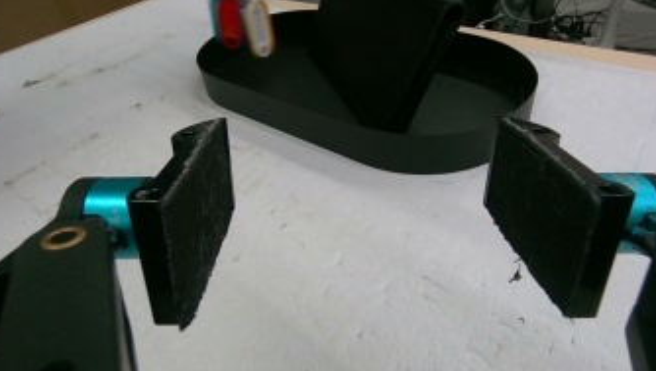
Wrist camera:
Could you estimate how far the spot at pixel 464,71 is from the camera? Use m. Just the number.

0.356

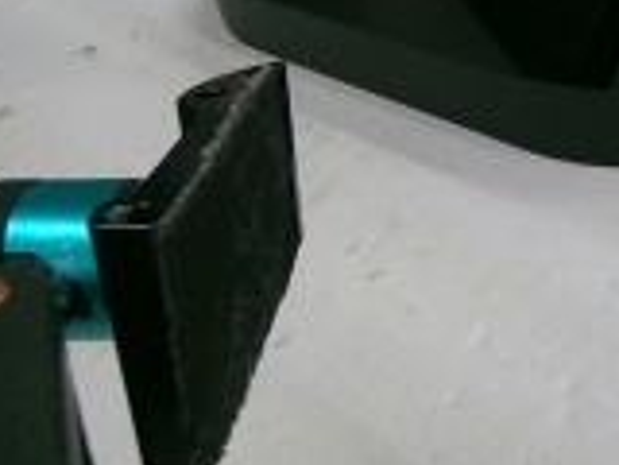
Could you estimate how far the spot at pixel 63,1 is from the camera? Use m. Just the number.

0.462

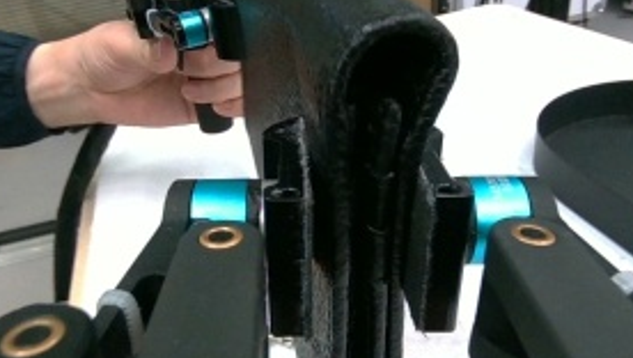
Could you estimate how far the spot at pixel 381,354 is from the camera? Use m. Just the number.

0.097

